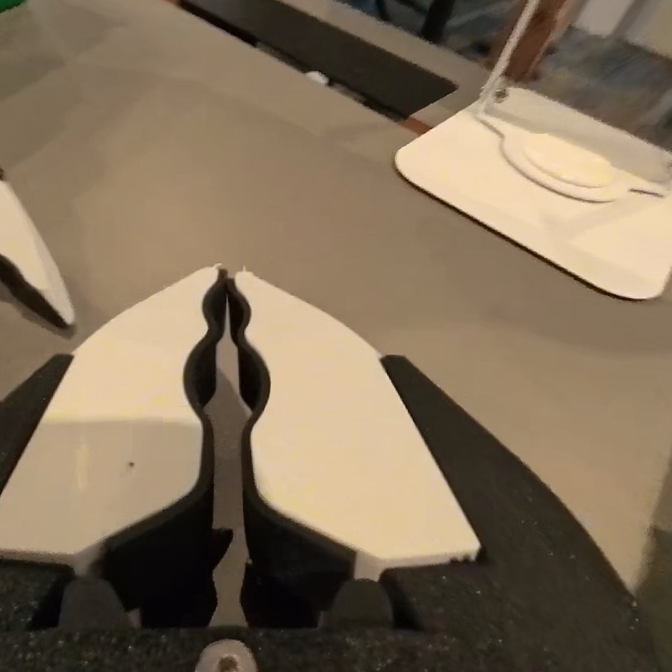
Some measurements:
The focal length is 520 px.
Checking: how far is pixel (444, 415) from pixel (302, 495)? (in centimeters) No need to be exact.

3 centimetres.

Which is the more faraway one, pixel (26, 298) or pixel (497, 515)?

Pixel (26, 298).

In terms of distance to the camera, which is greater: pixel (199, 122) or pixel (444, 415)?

Pixel (199, 122).

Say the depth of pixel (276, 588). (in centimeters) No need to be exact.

16 centimetres.

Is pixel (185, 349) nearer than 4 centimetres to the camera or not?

No.

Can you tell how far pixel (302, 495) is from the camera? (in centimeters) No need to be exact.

7 centimetres.

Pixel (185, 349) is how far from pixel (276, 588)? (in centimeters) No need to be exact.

10 centimetres.

